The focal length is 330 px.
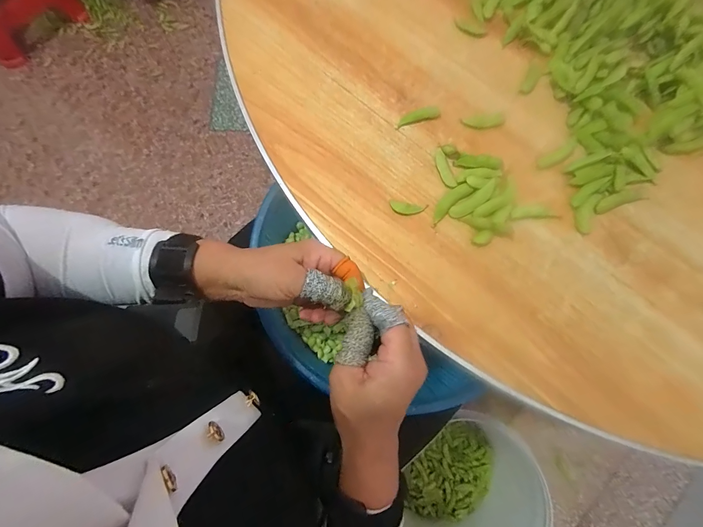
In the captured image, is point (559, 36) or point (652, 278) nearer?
point (652, 278)

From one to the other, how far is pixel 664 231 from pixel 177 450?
461 mm

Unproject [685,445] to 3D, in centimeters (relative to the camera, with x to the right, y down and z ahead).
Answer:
(28.9, 15.8, 28.9)

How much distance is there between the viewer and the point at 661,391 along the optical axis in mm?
300

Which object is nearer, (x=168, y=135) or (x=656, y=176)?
(x=656, y=176)

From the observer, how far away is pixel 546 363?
303 millimetres

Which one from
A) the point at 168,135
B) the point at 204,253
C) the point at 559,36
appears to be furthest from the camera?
the point at 168,135

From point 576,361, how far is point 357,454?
0.217 metres

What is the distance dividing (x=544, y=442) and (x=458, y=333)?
974 mm

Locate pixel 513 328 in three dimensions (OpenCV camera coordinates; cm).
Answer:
(15.1, 6.0, 31.0)

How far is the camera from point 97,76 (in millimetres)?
1317

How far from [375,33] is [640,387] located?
45.3cm

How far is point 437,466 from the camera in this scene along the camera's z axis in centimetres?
83.8

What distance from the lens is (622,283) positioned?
323 millimetres

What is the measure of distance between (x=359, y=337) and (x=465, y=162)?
21.5 cm

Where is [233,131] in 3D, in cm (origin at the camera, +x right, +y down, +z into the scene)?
(-43.5, -48.5, 123.1)

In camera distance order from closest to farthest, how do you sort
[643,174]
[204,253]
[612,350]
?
[204,253], [612,350], [643,174]

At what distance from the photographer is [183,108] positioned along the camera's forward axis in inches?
49.62

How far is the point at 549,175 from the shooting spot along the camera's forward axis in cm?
34.5

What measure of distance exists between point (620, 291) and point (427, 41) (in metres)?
0.338

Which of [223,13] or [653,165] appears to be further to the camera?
[223,13]

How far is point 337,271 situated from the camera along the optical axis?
0.288m

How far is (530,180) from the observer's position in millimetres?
343
